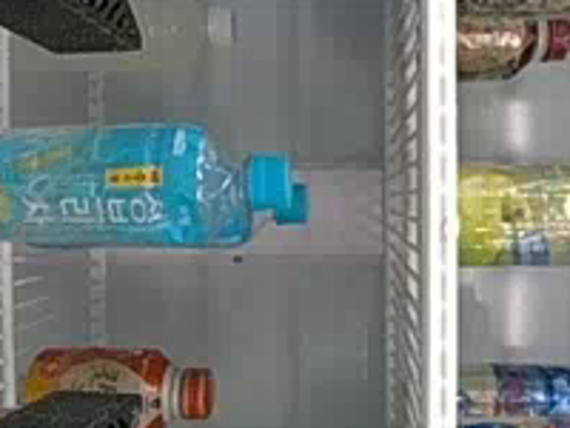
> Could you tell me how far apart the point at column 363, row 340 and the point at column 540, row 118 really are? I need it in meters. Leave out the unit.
0.285
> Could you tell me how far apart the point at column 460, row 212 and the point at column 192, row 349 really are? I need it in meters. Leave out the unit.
0.392
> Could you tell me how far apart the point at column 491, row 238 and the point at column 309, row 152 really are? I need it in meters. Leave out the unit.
0.319
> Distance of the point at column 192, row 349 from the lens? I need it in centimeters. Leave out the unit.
63.3
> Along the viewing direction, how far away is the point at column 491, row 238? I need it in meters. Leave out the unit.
0.313
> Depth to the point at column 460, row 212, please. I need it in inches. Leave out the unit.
12.3
